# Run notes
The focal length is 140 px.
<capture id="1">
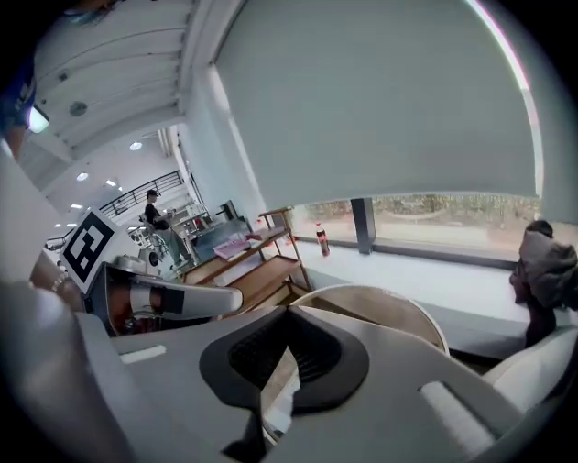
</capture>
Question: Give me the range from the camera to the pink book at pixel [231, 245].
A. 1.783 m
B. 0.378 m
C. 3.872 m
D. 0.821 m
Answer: D

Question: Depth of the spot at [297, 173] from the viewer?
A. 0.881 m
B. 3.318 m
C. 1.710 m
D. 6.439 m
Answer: A

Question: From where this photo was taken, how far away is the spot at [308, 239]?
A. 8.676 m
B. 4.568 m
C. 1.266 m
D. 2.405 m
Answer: C

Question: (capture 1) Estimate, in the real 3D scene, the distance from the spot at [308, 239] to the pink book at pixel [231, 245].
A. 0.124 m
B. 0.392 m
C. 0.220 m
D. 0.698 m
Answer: D

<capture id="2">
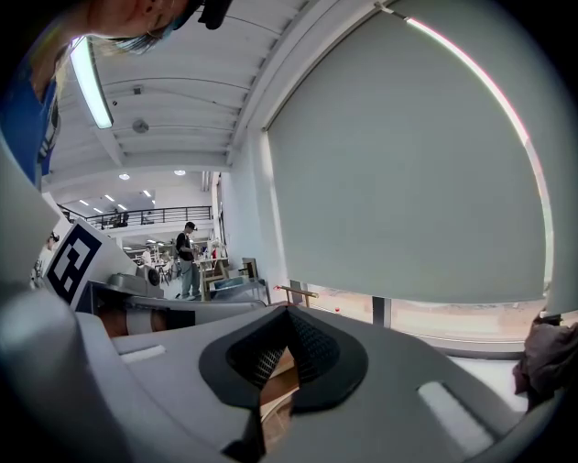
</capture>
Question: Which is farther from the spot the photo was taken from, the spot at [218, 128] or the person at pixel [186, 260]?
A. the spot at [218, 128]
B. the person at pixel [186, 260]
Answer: B

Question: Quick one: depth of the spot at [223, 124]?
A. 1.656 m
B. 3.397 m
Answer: A

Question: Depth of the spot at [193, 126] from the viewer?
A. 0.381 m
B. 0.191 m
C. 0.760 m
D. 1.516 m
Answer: D

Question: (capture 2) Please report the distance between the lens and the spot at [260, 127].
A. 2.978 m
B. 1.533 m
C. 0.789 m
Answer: B

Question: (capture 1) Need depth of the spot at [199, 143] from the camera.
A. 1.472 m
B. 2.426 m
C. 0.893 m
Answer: A

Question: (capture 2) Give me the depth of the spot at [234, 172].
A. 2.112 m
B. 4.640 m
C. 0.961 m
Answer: A

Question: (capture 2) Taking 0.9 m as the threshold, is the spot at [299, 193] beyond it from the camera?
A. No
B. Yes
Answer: B

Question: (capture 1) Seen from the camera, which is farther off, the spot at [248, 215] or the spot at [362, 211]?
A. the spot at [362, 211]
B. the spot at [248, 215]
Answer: B

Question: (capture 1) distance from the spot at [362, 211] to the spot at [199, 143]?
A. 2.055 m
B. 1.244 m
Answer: A

